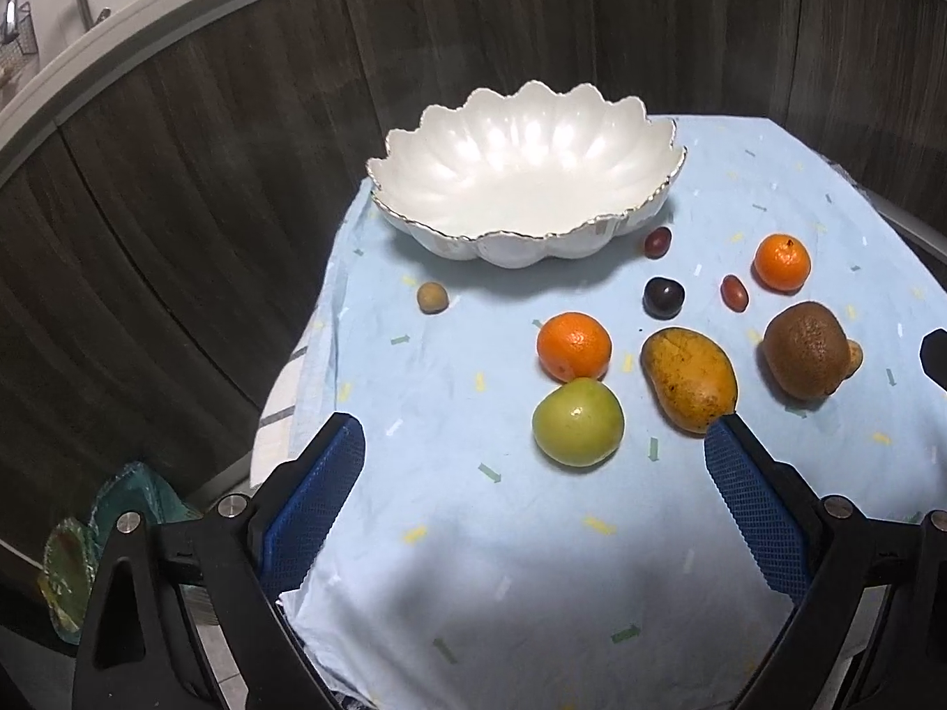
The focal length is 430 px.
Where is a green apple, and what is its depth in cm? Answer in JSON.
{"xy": [579, 421], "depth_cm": 20.3}
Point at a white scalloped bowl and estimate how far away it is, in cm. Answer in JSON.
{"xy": [528, 176], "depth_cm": 43.9}
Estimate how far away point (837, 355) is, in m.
0.205
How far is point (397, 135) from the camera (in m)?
0.399
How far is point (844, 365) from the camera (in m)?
0.206
